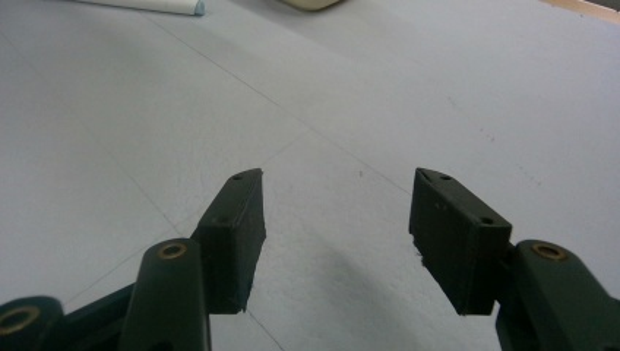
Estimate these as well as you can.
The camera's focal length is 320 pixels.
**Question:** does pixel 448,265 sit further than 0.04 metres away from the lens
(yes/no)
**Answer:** Yes.

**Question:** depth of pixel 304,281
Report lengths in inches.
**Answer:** Around 5.2 inches.

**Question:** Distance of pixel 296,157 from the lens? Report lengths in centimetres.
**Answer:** Around 17.5 centimetres.

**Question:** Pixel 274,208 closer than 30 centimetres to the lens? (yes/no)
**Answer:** Yes.

